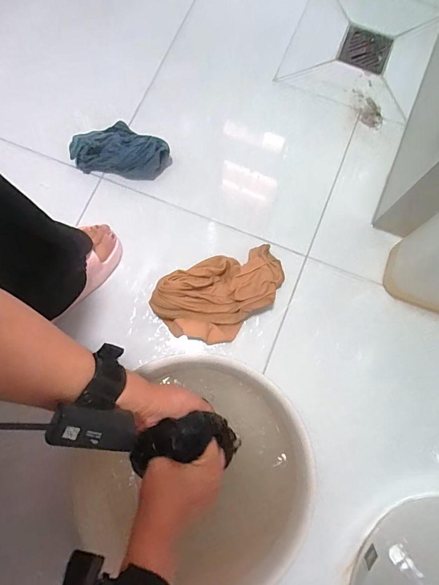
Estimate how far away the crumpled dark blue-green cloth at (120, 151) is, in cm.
65.3
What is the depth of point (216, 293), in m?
0.560
